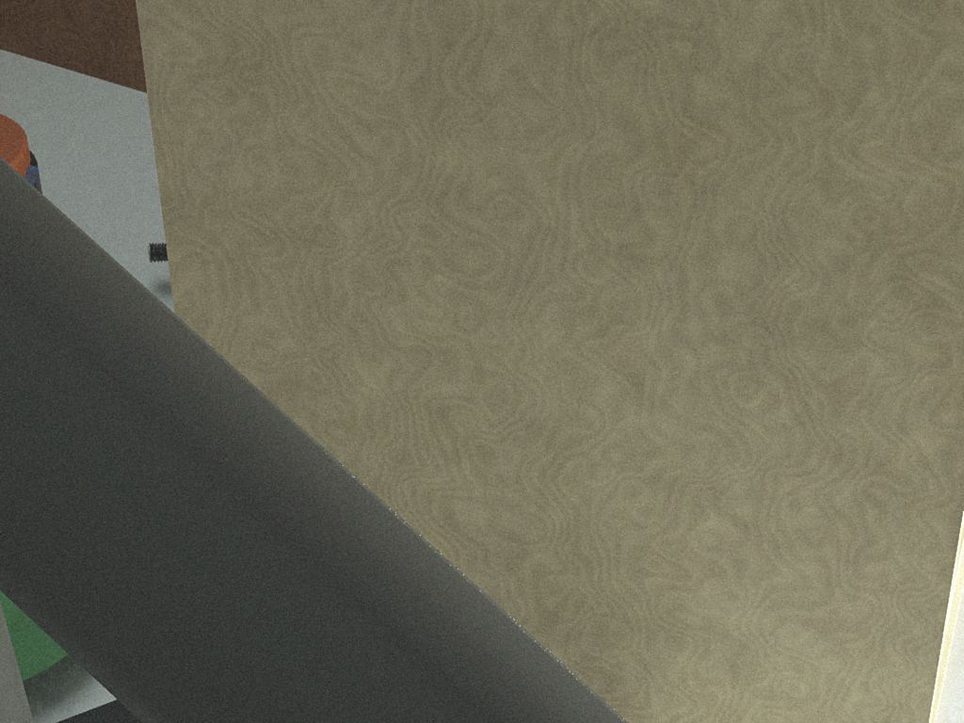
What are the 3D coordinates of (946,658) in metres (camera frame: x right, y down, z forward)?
(0.220, 0.141, 1.128)

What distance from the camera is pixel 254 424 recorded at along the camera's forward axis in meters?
0.538

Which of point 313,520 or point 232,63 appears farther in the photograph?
point 232,63

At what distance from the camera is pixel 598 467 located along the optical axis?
925mm

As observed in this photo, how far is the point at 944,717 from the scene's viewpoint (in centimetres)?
112.0

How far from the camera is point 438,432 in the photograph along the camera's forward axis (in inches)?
36.97

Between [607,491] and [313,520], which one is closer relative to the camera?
[313,520]

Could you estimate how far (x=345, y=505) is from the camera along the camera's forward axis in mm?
535

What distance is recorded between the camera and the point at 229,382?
54.6cm

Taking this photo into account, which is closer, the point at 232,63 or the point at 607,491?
the point at 232,63

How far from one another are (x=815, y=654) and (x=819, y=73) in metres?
0.275

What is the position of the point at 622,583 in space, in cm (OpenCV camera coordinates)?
(5.7, 9.0, 96.2)

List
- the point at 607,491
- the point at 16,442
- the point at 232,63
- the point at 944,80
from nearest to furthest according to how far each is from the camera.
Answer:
the point at 16,442 → the point at 944,80 → the point at 232,63 → the point at 607,491

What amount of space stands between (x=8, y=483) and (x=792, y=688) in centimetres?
51.4

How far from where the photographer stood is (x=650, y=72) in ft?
2.632

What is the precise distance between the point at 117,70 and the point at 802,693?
160.0cm

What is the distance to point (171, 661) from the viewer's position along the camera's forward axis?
52.1 centimetres

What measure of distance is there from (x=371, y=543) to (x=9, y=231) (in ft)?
0.358

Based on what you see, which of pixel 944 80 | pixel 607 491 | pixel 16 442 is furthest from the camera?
pixel 607 491

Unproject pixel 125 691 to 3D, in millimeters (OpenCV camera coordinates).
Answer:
(-80, 74, 536)

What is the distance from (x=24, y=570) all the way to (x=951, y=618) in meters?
0.702

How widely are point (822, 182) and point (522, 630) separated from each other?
309 mm

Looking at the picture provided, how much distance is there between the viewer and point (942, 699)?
1128 mm
